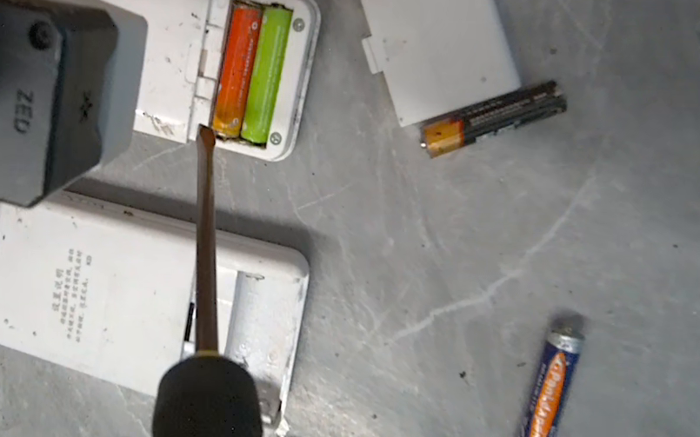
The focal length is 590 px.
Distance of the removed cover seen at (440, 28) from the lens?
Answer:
0.198 metres.
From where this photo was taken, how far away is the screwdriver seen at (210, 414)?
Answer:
0.088 metres.
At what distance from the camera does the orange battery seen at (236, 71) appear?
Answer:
0.190 metres.
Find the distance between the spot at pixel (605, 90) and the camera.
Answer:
0.206 metres.
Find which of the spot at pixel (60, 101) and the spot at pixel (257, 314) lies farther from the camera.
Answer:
The spot at pixel (257, 314).
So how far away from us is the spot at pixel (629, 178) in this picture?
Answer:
0.211 metres.
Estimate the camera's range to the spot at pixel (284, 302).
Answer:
0.213 metres.
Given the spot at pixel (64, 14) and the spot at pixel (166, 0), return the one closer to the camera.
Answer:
The spot at pixel (64, 14).
